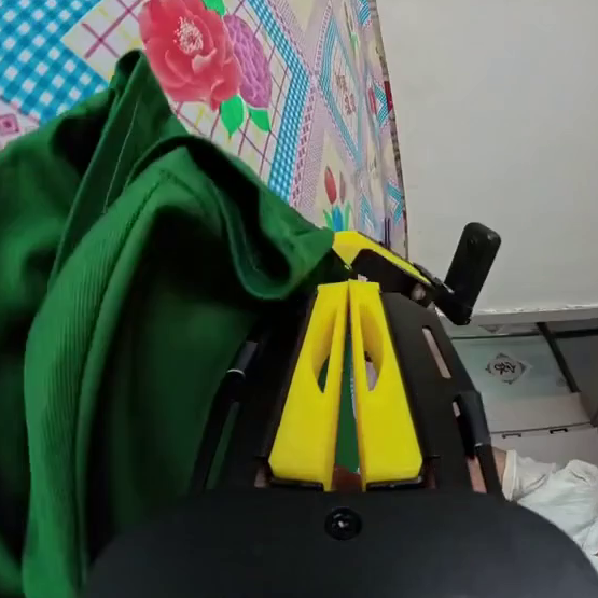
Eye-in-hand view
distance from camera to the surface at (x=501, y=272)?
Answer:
119.2 centimetres
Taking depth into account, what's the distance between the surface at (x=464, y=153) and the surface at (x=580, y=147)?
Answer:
49.0 centimetres
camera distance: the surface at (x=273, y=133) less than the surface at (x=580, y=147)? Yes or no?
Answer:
Yes
